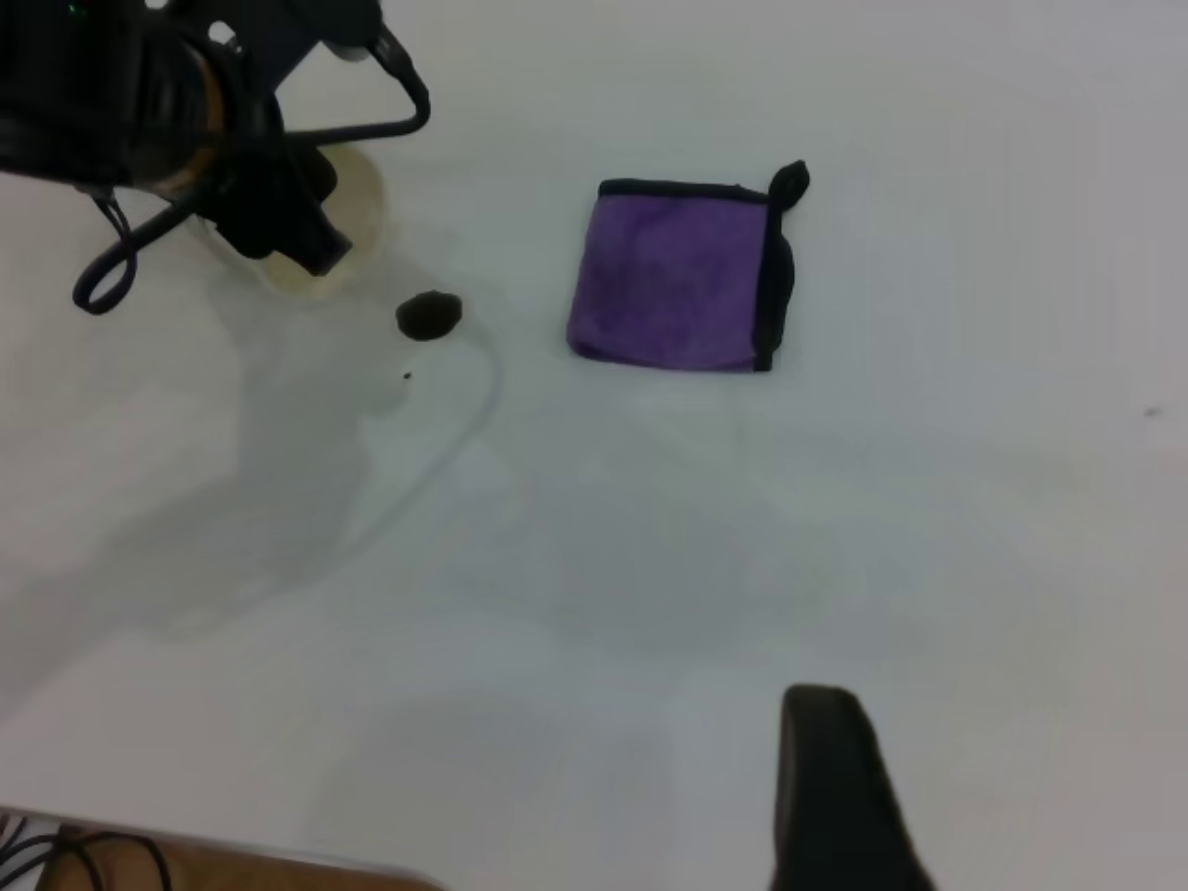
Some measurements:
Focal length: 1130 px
Q: Would denying that the rag is to the right of the stain be a mistake?
A: Yes.
Q: Drawing a vertical line through the stain, how many of the rag and the stain lie strictly to its left in the picture: none or one?
A: None.
Q: Which of the stain or the rag would leave less free room in a box after being packed?
A: The rag.
Q: Along a one-metre shelf, which could you line up more of, end to end: the rag or the stain?
A: The stain.
